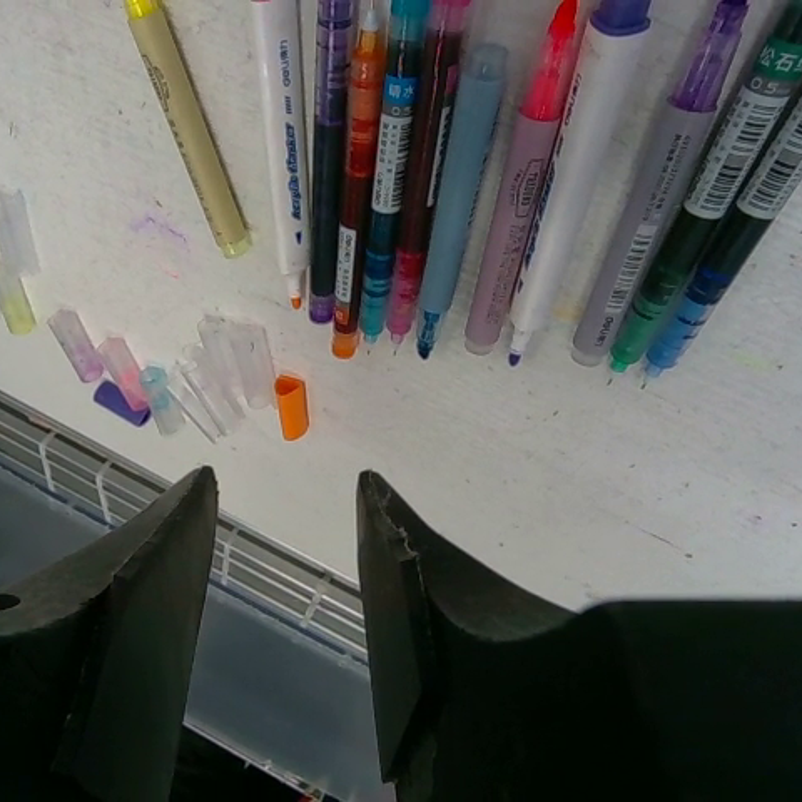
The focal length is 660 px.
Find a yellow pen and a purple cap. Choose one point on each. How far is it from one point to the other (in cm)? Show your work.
Yellow pen: at (151, 29), depth ≈ 19.2 cm
Purple cap: at (109, 396), depth ≈ 35.0 cm
Gap in the image plane ≈ 12.2 cm
Depth gap = 35.0 - 19.2 = 15.8 cm
Total distance = √(gap in the image plane² + depth gap²) = √(12.2² + 15.8²) = 20.0 cm
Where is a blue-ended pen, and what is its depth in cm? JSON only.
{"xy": [482, 91], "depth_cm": 16.3}
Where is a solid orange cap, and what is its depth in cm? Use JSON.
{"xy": [291, 396], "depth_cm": 28.4}
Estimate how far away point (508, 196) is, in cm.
17.9
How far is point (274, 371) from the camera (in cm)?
28.9
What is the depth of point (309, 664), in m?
0.523
